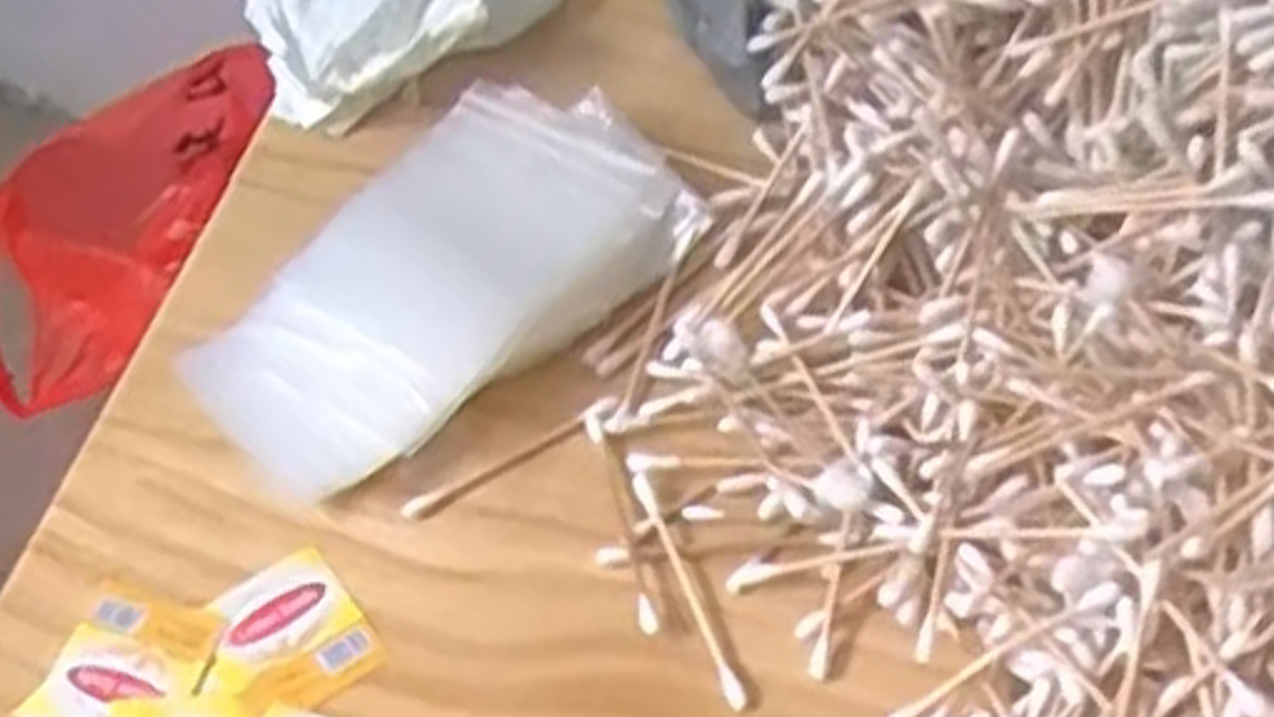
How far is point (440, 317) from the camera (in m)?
0.447
